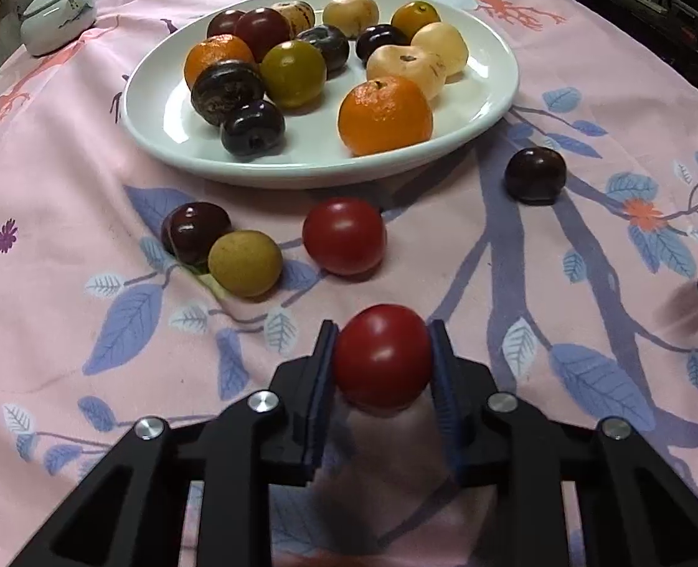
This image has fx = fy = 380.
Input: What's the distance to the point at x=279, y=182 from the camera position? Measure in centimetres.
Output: roughly 14.9 cm
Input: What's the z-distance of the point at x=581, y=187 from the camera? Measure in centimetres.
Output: roughly 17.8 cm
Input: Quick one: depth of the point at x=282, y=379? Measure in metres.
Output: roughly 0.099 m
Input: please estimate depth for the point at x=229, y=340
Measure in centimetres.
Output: roughly 13.5 cm
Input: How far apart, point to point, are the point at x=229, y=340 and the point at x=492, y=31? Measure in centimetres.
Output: roughly 25.7 cm
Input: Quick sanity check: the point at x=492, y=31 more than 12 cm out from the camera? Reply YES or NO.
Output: YES
